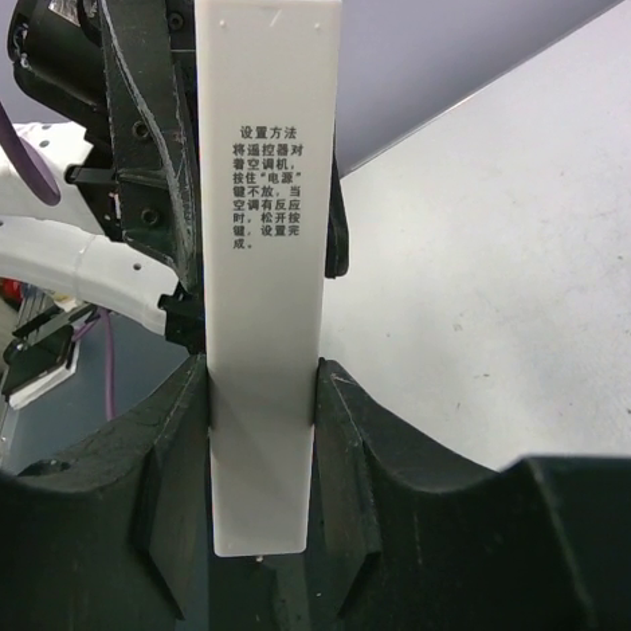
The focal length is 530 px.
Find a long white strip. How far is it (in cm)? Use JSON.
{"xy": [266, 50], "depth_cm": 10.9}
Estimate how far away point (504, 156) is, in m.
0.531
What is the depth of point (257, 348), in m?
0.136
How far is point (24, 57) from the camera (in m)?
0.245
